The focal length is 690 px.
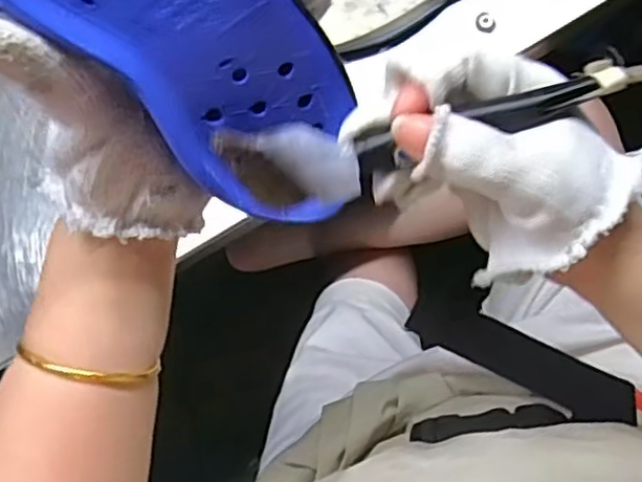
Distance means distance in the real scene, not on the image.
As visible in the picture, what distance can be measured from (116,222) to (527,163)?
0.553 feet

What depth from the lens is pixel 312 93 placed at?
0.297 meters

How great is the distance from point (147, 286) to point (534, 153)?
0.182 metres

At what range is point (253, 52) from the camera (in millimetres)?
273

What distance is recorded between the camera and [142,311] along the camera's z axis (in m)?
0.326

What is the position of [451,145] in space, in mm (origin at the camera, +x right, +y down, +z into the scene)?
(49, -36, 249)

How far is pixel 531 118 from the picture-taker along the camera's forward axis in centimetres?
26.5

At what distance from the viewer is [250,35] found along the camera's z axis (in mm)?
268

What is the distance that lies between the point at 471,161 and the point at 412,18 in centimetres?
30.7

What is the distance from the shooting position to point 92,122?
0.258m

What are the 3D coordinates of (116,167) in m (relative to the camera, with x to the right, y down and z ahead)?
(-0.078, -0.030, 0.277)

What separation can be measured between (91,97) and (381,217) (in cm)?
48.3

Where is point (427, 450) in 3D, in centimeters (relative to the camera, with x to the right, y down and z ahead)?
(4.8, 9.0, 30.5)

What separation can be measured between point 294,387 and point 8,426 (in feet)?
1.084

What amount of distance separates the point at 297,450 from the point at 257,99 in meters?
0.255

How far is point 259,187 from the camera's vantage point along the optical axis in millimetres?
275

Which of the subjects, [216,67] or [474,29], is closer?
[216,67]

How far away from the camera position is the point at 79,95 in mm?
249

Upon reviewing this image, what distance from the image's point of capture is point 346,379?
59.9 centimetres
